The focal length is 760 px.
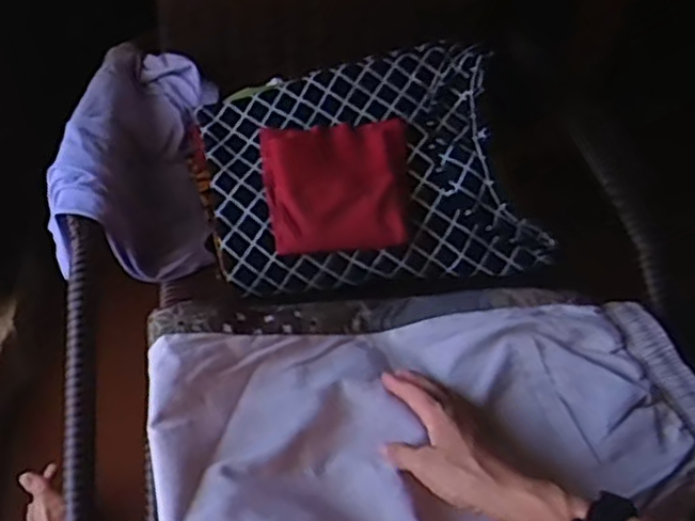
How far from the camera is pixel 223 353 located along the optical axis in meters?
0.66

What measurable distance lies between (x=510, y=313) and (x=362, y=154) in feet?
0.72

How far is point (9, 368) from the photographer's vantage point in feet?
3.42

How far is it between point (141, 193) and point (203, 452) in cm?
35.4

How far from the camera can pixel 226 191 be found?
2.571 ft

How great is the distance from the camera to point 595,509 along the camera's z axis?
1.694 ft

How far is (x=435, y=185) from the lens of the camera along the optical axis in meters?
0.79

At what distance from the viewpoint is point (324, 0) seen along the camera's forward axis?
3.463 feet

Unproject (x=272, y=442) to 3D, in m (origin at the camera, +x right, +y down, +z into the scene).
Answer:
(-0.063, 0.146, 0.619)

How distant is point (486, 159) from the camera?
79.8cm

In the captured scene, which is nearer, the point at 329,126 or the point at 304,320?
the point at 304,320

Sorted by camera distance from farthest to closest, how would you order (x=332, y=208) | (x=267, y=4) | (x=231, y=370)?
(x=267, y=4) > (x=332, y=208) > (x=231, y=370)

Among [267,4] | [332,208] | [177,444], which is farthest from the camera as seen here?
[267,4]

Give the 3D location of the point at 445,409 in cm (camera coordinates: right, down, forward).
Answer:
(7.1, 11.1, 58.9)

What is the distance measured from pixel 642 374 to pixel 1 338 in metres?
0.85

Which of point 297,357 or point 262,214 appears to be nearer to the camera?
point 297,357

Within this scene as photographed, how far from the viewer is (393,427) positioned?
2.089ft

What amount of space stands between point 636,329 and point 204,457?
389 mm

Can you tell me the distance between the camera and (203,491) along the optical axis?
564 mm

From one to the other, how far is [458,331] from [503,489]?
0.19 meters

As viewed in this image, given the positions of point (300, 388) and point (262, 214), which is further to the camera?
point (262, 214)

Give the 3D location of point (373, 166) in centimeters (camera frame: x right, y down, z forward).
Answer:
(2.4, -9.7, 77.9)

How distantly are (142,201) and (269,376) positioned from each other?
0.968 feet
